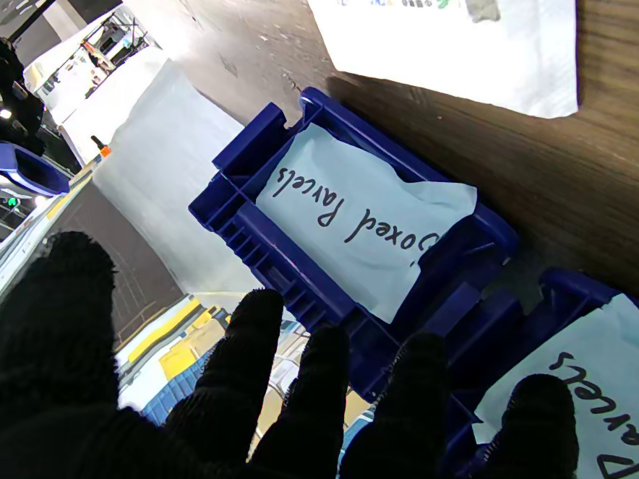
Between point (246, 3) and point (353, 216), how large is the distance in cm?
19.0

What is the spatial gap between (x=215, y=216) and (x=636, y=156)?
0.239m

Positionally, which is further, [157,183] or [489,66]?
[157,183]

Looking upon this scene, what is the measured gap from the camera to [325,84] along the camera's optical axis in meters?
0.316

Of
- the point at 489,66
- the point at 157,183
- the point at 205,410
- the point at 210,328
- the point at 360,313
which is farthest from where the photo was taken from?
the point at 157,183

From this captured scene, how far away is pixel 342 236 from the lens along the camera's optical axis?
0.283m

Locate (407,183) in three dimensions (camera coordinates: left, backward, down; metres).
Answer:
(-0.060, -0.275, -0.039)

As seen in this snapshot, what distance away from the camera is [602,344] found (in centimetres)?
20.1

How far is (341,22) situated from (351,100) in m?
0.107

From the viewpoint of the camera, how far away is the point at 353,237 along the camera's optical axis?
0.918 ft

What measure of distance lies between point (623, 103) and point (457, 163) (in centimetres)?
11.8

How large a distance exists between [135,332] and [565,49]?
734 millimetres

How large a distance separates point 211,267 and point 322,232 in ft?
1.562

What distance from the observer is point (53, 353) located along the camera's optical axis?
0.191ft

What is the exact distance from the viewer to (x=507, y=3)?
124mm

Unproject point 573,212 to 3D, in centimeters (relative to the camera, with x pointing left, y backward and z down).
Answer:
(-12.8, -20.5, -1.3)

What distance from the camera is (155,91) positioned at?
946mm

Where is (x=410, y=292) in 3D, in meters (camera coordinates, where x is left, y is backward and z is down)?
(-0.054, -0.239, 0.032)

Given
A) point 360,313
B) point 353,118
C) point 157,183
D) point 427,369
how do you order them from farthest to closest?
point 157,183 > point 353,118 > point 360,313 > point 427,369

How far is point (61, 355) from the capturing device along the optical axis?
58 millimetres

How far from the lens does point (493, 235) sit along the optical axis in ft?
0.794

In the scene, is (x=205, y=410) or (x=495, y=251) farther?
(x=495, y=251)

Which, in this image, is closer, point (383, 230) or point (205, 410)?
point (205, 410)
